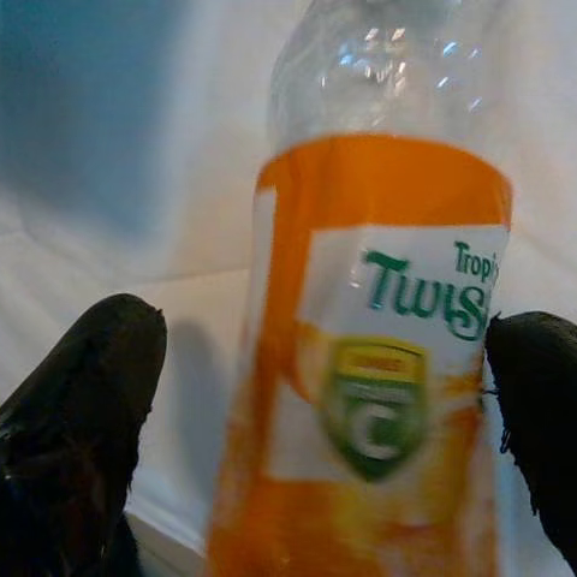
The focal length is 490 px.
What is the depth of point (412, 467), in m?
0.081
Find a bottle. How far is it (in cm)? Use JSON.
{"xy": [357, 468], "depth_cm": 8.0}
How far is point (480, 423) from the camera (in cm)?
8.6
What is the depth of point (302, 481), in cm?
8.0
